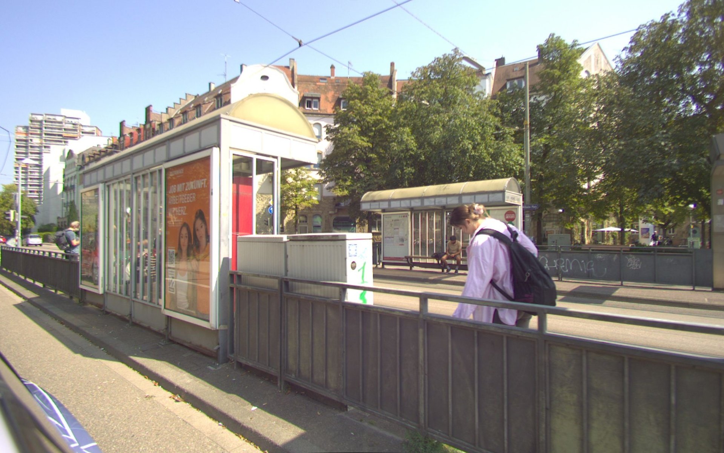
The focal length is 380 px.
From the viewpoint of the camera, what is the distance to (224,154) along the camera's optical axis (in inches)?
156

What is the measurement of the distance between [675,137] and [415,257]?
1224 centimetres

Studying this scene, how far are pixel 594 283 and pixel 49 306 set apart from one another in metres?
12.6

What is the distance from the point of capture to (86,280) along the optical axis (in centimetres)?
693

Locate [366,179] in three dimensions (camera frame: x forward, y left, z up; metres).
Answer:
(26.54, -0.73, 3.13)

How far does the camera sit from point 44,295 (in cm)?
894

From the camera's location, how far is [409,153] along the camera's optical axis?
23.1 metres

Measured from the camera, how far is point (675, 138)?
50.6 feet

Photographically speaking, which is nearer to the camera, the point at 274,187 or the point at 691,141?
the point at 274,187

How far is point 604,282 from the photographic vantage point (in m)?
10.2

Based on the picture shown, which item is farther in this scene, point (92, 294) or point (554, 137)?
point (554, 137)

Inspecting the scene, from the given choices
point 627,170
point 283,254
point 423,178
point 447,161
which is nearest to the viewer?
point 283,254

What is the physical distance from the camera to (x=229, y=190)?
4.01 meters

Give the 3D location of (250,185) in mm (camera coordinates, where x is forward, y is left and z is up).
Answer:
(4429, 1252, 452)

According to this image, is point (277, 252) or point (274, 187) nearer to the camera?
point (277, 252)

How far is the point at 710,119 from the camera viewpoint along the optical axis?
1502 centimetres

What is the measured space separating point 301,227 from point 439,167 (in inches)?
761

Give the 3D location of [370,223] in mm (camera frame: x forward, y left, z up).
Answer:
(29099, -1088, 124)

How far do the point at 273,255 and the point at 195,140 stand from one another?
72.7 inches

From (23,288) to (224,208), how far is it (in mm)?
9932

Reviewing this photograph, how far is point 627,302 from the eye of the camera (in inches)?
311

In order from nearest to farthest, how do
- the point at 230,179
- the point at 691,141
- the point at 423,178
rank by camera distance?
the point at 230,179, the point at 691,141, the point at 423,178

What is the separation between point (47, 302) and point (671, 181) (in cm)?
2104
